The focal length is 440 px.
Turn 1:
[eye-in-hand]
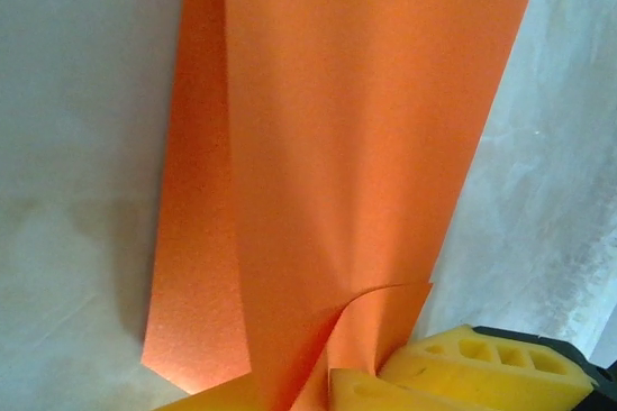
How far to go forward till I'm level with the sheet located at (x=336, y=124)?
0.020 meters

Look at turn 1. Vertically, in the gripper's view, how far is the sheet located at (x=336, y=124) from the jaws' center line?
0.052 meters up

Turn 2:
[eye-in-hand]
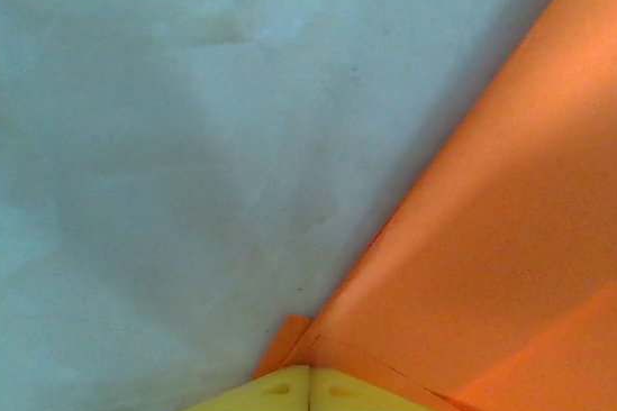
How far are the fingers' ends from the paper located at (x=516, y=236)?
0.053 meters

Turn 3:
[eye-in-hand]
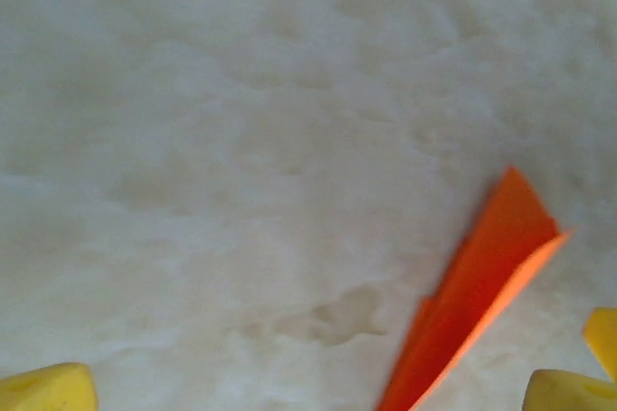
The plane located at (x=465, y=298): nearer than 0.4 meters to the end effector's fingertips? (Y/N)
Y

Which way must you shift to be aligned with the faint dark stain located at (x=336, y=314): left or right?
right

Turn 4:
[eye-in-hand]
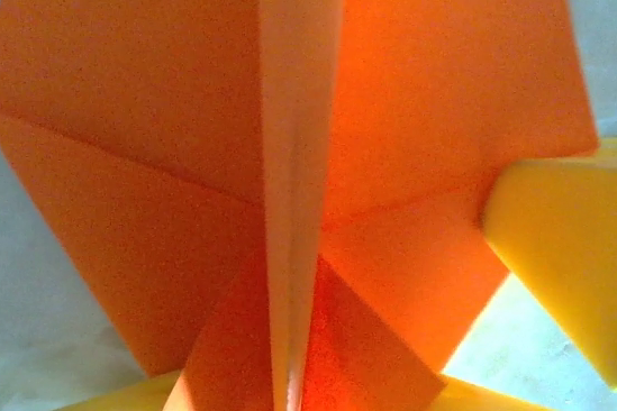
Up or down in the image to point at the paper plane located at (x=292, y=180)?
up

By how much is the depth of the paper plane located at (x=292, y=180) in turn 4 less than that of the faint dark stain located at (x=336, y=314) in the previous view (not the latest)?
0.133 meters

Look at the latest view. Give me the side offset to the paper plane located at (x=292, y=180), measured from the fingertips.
0.003 meters to the left

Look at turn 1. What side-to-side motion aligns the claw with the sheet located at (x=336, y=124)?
0.005 meters to the right

